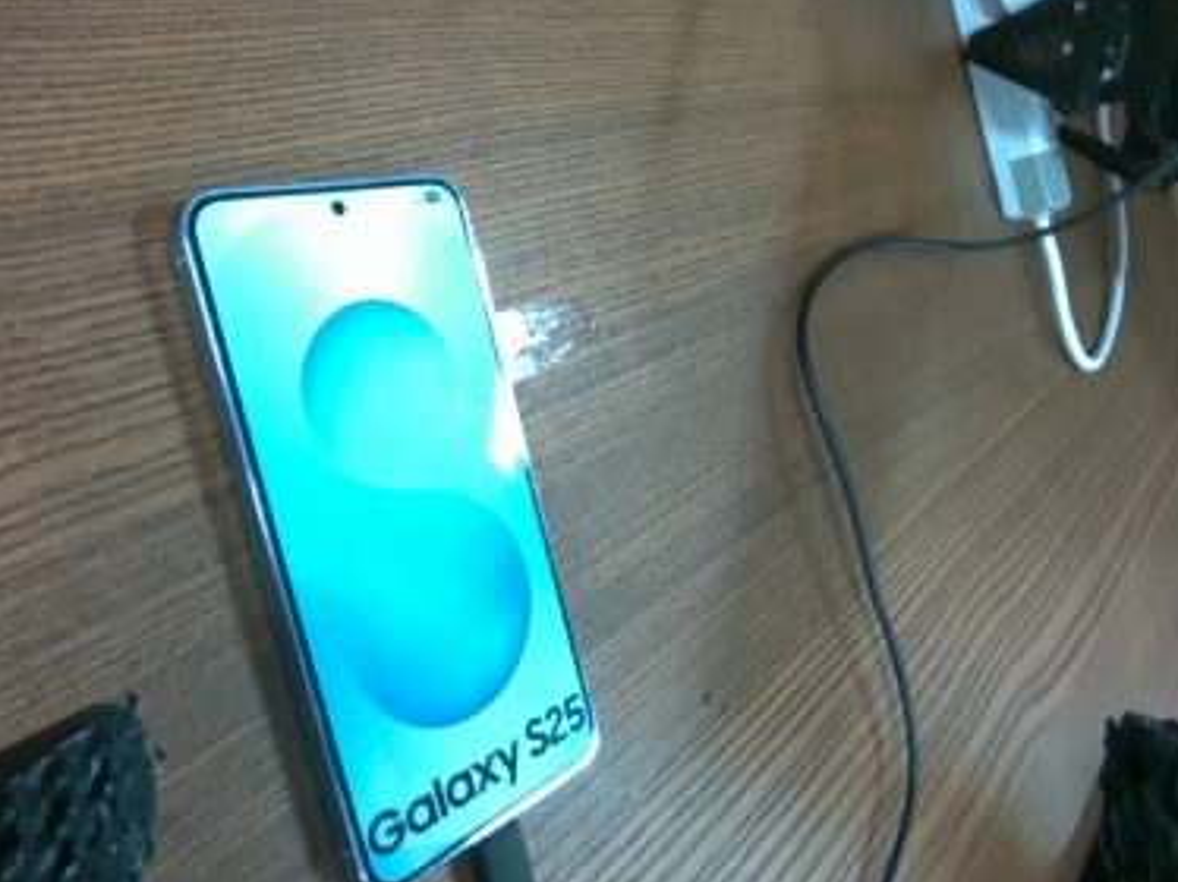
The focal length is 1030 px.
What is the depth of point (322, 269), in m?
0.214
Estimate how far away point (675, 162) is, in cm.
32.5
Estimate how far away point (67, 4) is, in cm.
19.0
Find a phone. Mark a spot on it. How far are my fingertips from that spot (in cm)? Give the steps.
Where the fingertips would meet: pixel (637, 765), depth ≈ 9.5 cm
Phone: pixel (335, 272), depth ≈ 21.6 cm
Forward = object depth - fingertip depth = 21.6 - 9.5 = 12.1 cm
Right of the fingertips ≈ -6.5 cm
Down from the fingertips ≈ -6.1 cm
Total distance = √(forward² + right² + down²) = √(12.1² + (-6.5)² + (-6.1)²) = 15.0 cm
